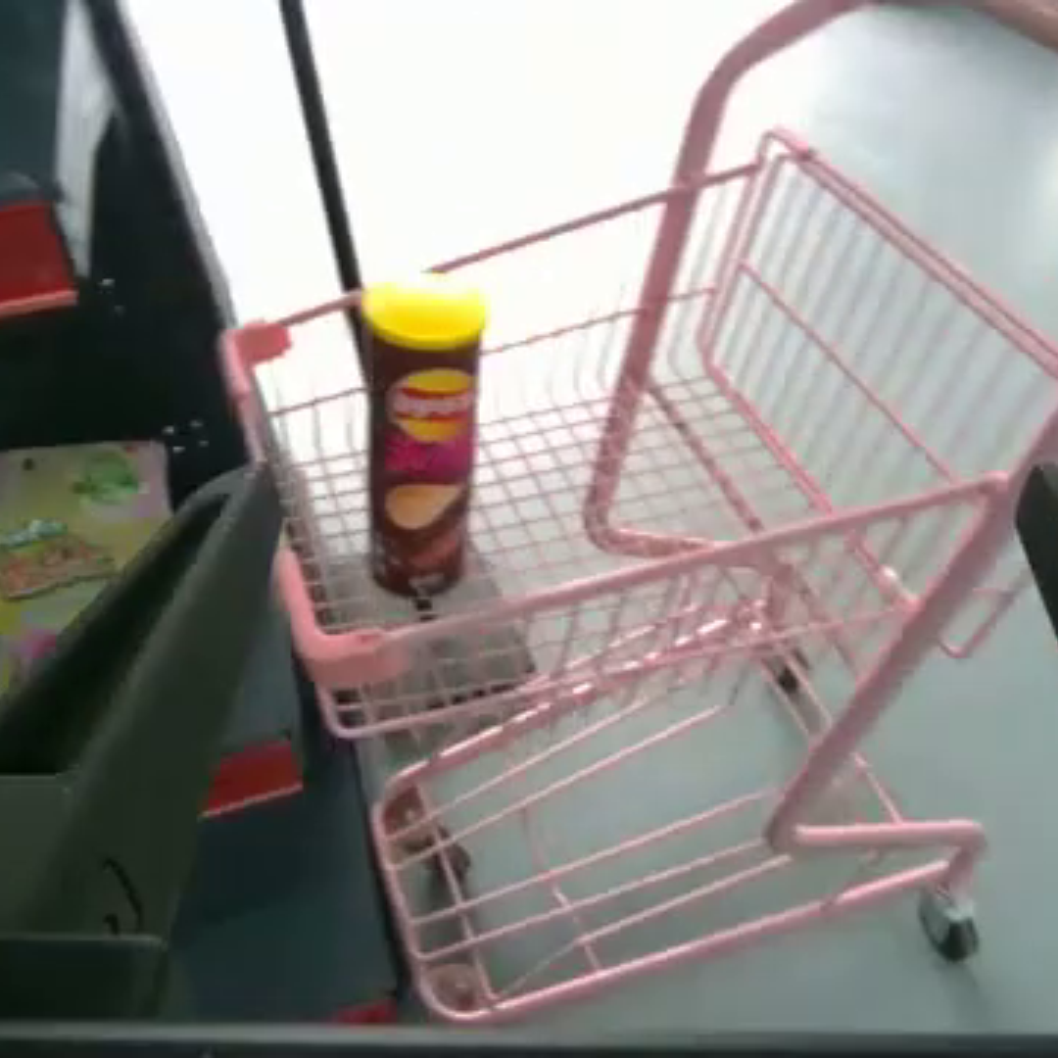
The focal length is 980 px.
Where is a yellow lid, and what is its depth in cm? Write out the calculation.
Location: (427, 312)
Edges: (362, 312), (486, 312)
Size in the image = 486 - 362 = 124 px
True size ≈ 6.7 cm
Distance = focal length · true size / size in the image = 980 · 6.7 / 124 = 53.0 cm
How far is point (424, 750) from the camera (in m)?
1.20
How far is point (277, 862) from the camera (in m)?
1.03
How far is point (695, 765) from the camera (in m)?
1.24
